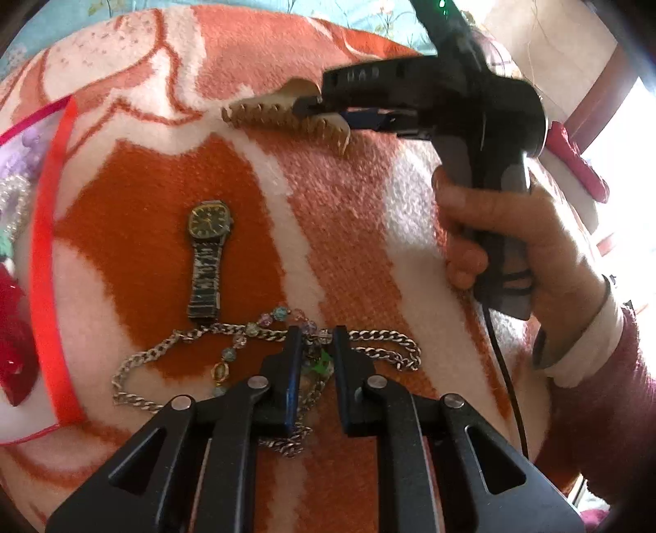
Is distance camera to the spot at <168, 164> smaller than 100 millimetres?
No
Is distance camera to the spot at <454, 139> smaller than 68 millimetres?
No
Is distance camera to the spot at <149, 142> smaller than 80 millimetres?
No
